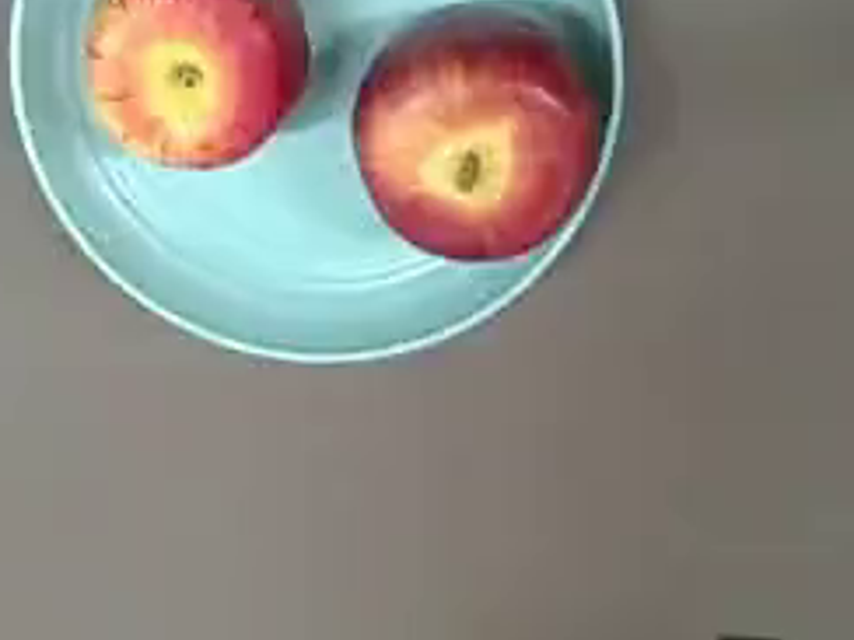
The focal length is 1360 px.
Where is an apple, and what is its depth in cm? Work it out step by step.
Position in the image: (197, 50)
Edge pixels: (85, 54), (306, 54)
Size in the image = 306 - 85 = 221 px
Physical size ≈ 6.6 cm
Distance from the camera = focal length * physical size / size in the image = 1360 * 6.6 / 221 = 40.6 cm
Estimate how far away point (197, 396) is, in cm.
51.3
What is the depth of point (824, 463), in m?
0.51
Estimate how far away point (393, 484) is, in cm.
52.1
